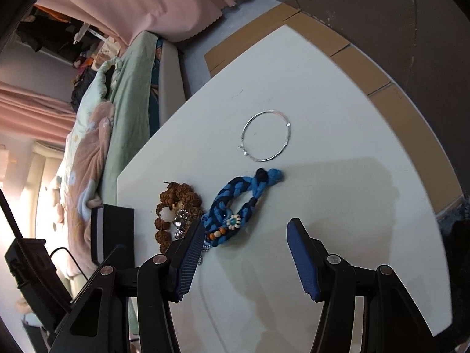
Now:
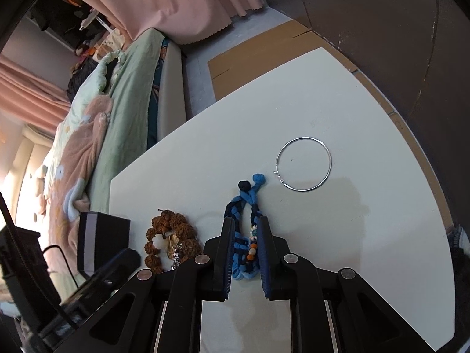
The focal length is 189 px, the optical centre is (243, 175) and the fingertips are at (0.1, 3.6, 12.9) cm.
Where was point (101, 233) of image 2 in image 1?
[108, 224]
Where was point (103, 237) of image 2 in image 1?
[111, 227]
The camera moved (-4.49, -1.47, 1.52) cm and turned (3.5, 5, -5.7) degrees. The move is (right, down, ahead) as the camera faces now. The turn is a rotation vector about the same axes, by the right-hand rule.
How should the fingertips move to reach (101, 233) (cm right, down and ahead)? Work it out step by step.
In image 1: (108, 224)
Lens distortion: too large to triangulate
Depth ≈ 20.0 cm
Right of the camera ≈ -20.1 cm
Down from the camera ≈ 8.3 cm
From the fingertips = (right, down, depth) − fingertips = (-20.1, 8.3, 20.0) − (0.1, 3.6, 12.9) = (-20.2, 4.7, 7.1) cm
Between the fingers? no
